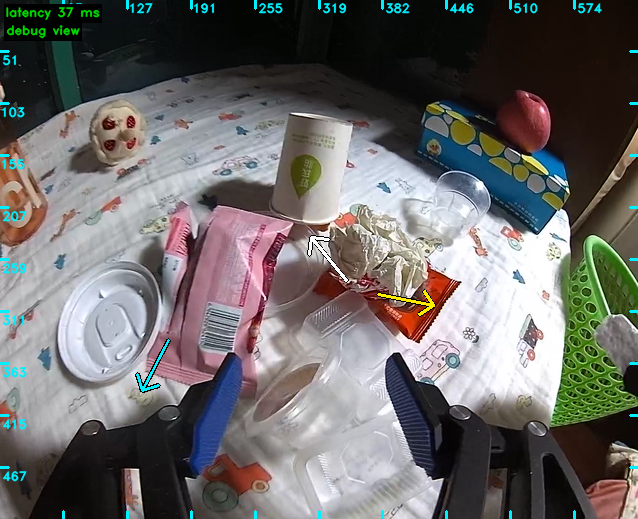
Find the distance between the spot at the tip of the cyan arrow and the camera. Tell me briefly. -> Depth: 14.7 centimeters.
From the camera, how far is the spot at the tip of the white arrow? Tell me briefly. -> About 25.2 centimeters from the camera.
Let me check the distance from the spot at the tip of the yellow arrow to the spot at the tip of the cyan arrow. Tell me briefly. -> roughly 21.0 centimeters
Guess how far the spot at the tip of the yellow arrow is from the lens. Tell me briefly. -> The spot at the tip of the yellow arrow sits about 19.0 centimeters away.
